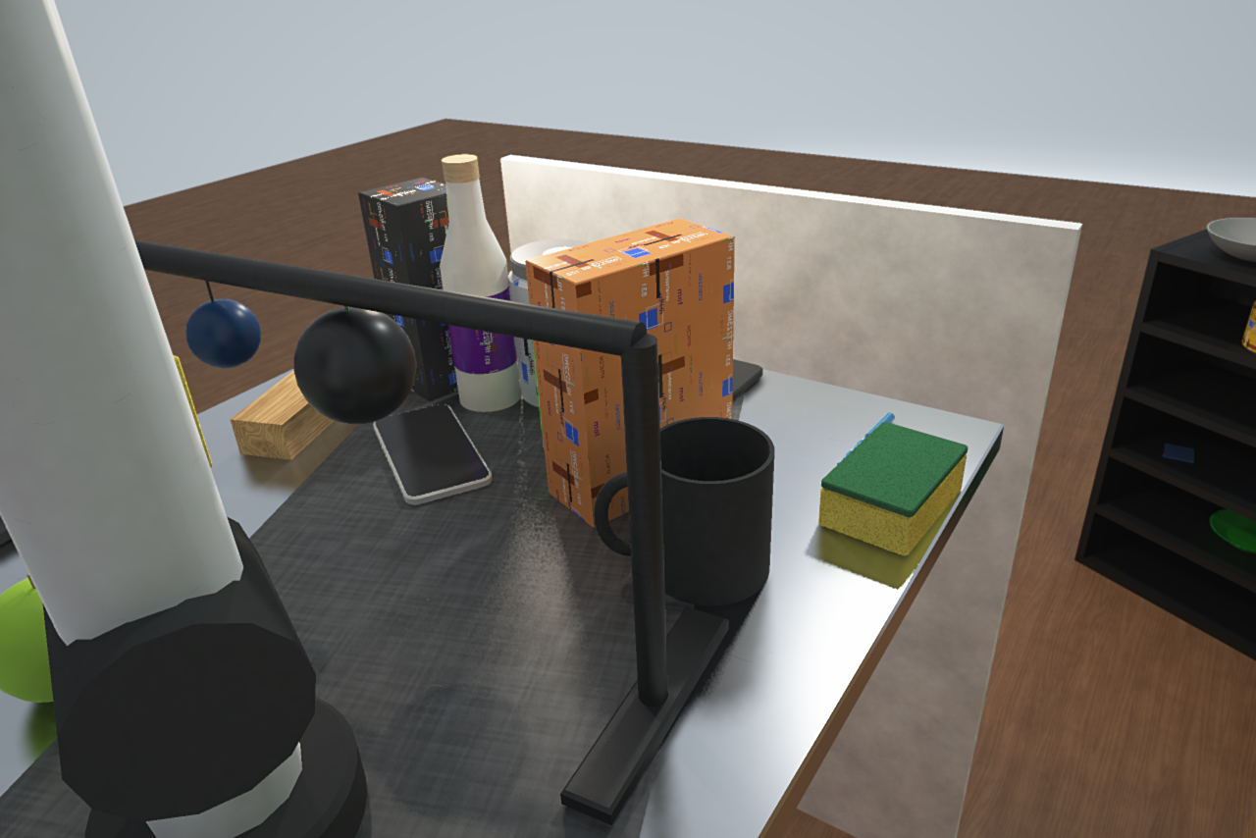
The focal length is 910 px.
the camera and the phone at (431, 454) more than 200 centimetres apart?
(A) No (B) Yes
A
Which is further into the scene, the ball at (354, 365) or the sponge at (892, 487)?
(A) the ball (B) the sponge
B
How much distance lies between the point at (285, 751) and the phone at (431, 454), point to point?
(A) 21.8 centimetres (B) 12.0 centimetres (C) 6.6 centimetres (D) 39.5 centimetres
D
Could you estimate how far the point at (127, 769) is from the camera?
(A) 62.1 centimetres (B) 36.7 centimetres
B
Check which of the mug at (708, 513) and the point at (390, 249) is farther from the camera.
(A) the mug at (708, 513) (B) the point at (390, 249)
B
Looking at this photo, is the point at (40, 39) or the point at (910, 329) farther from where the picture was taken?
(A) the point at (40, 39) (B) the point at (910, 329)
B
Work out how far the point at (285, 751) is from the camera's viewpoint.
(A) 40.6 centimetres (B) 20.3 centimetres (C) 10.2 centimetres
A
